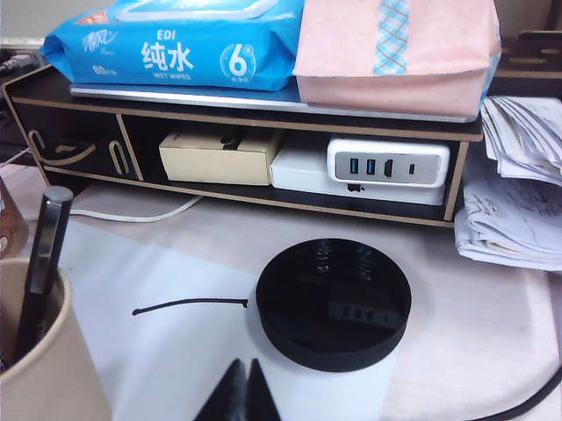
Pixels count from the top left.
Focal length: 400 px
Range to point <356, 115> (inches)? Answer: About 10.0 in.
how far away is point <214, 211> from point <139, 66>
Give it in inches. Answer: About 5.6 in.
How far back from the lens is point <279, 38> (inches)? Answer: About 10.2 in.
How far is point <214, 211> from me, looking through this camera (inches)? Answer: About 14.7 in.
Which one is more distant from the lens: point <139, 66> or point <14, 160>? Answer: Point <14, 160>.
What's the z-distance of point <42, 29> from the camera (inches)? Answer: About 21.6 in.
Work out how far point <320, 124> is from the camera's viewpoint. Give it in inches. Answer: About 10.3 in.
